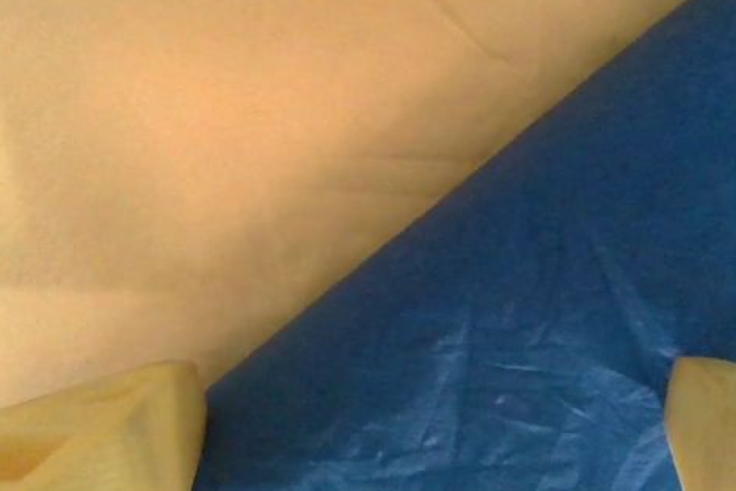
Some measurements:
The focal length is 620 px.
> From the wrist camera, does the blue cloth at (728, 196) show up left or right of the gripper?
A: left B: right
B
> With 30mm more along my pointing direction, would I still be short of the blue cloth?
A: No B: Yes
A
> Does the robot need to move its hand up or down, as its camera sees things, to point at the blue cloth?
A: down B: up
B
